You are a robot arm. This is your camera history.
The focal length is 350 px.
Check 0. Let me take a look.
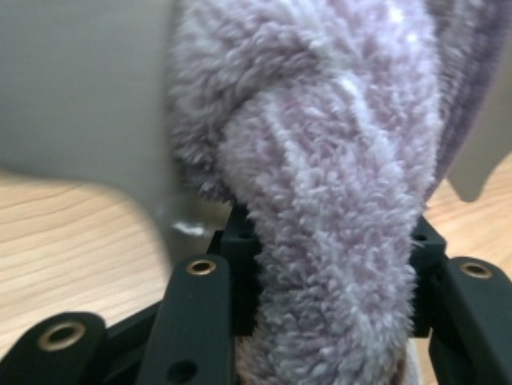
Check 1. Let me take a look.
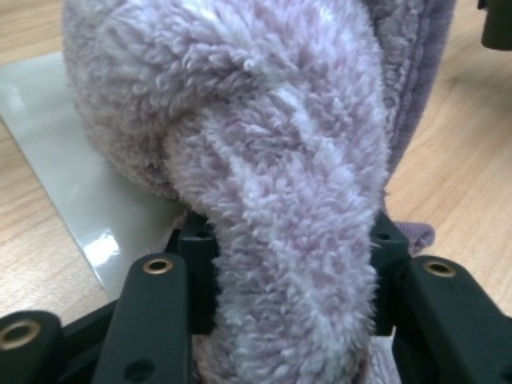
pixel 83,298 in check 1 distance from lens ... 9.9 cm
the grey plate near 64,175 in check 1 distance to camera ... 11.9 cm
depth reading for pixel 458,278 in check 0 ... 6.6 cm
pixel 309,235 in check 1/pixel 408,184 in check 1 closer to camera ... pixel 309,235 in check 1
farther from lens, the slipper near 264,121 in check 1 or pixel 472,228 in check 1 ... pixel 472,228 in check 1
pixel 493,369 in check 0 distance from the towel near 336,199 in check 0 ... 3.8 cm
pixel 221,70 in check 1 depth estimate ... 6.7 cm
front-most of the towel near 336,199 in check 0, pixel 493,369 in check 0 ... pixel 493,369 in check 0
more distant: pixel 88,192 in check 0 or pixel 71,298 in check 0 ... pixel 88,192 in check 0
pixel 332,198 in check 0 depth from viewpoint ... 7.0 cm
